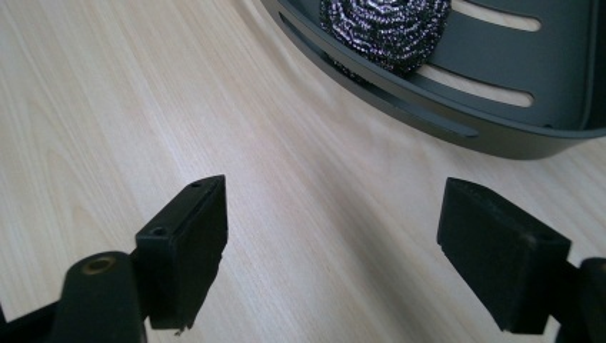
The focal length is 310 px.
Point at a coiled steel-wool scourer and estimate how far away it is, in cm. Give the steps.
Position in the image: (390, 30)
Edge pixels: (335, 37), (439, 37)
Apparent size = 439 - 335 = 104 px
Real size ~ 4.6 cm
Depth = focal length * real size / apparent size = 310 * 4.6 / 104 = 13.7 cm
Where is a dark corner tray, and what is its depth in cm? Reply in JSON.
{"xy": [546, 62], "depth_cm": 15.3}
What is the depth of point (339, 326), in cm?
15.3
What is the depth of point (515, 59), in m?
0.15
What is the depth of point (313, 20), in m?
0.18
